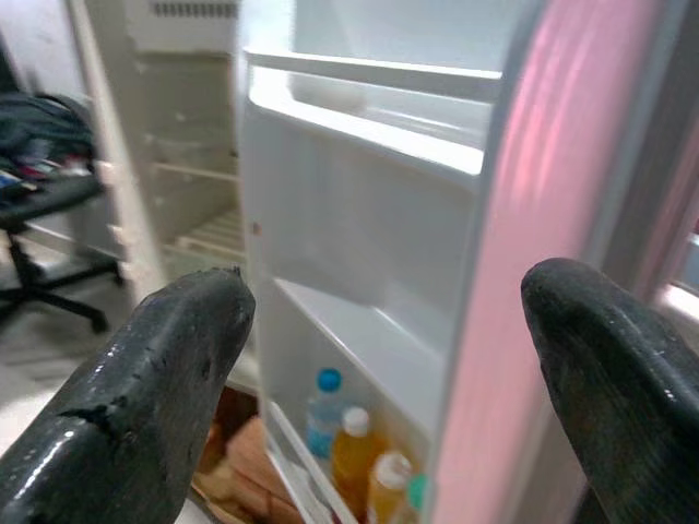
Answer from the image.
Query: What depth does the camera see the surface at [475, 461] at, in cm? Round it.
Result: 28 cm
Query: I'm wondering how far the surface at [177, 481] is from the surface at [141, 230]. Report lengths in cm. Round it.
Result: 90 cm
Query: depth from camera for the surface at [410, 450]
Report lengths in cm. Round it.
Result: 48 cm
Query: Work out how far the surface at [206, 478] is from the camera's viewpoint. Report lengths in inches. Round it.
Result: 38 in
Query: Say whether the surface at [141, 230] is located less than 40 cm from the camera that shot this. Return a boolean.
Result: false
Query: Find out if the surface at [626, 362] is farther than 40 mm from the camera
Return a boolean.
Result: true
